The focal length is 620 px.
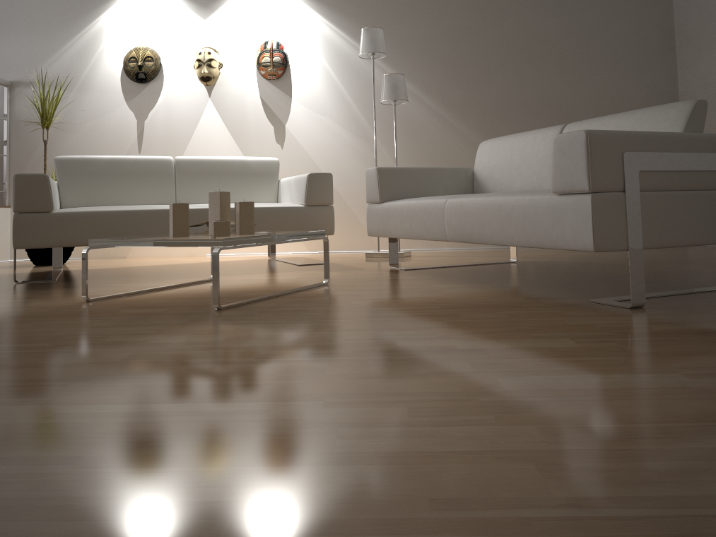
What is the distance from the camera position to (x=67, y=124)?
16.5ft

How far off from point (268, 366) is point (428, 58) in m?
4.02

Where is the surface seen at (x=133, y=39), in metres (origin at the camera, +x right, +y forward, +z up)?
(-1.87, 4.94, 1.89)

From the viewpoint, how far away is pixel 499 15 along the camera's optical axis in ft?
15.8

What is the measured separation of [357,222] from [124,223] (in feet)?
6.79

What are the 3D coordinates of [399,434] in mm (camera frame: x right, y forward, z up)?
(63, 989, -247)

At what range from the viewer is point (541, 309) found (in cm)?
206

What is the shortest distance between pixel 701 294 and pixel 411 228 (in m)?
1.28

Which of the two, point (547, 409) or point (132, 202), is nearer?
point (547, 409)

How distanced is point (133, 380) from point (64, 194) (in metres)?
2.90

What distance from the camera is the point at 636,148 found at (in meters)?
2.00

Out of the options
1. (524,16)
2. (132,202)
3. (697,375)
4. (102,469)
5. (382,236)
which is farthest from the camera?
(524,16)

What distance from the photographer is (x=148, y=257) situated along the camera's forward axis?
5077mm

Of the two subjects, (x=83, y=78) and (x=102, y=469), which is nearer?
(x=102, y=469)

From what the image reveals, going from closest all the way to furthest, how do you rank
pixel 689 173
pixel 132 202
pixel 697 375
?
1. pixel 697 375
2. pixel 689 173
3. pixel 132 202

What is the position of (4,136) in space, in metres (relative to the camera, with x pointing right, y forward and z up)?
(-2.93, 5.02, 1.09)

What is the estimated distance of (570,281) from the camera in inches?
109

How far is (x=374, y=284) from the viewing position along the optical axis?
2861mm

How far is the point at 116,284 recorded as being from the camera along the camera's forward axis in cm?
316

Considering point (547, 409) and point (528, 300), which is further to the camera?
point (528, 300)

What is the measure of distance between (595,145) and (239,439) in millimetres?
1474

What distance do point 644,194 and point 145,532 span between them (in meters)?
1.82

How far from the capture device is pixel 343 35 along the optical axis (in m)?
4.87
